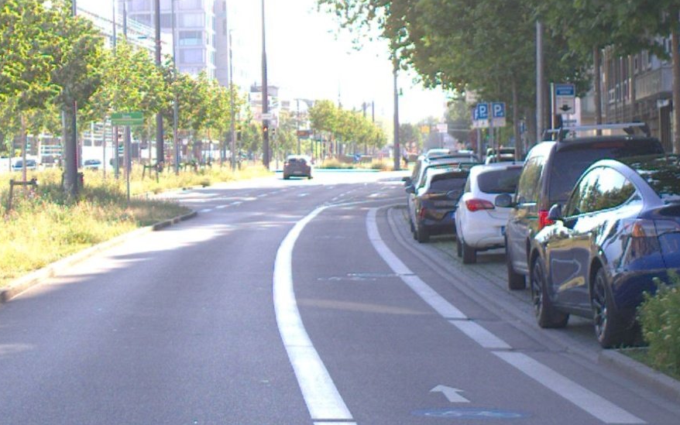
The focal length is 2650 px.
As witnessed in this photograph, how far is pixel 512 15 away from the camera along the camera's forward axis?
57.7 m

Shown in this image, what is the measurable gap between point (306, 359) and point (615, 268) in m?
3.32

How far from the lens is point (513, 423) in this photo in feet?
52.1

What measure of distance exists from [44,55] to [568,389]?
3138 cm

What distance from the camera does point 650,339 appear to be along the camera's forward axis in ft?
74.1

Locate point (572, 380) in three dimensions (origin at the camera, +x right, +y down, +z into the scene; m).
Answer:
(1.69, 1.21, 19.42)

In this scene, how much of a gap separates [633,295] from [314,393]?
537cm

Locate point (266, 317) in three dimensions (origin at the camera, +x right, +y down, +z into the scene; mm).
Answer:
(-746, 1067, 27019)

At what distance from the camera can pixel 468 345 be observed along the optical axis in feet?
76.9

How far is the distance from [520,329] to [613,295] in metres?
2.64

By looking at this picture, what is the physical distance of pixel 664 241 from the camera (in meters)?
22.1

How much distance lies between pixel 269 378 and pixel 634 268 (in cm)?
459

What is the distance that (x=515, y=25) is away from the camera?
58228mm

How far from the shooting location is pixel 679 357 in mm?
19658

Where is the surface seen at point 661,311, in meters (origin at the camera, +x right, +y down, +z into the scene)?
(2.40, 0.74, 20.00)

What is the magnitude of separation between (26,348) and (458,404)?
582cm

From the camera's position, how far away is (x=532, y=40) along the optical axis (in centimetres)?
5746

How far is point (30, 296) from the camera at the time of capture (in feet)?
97.0
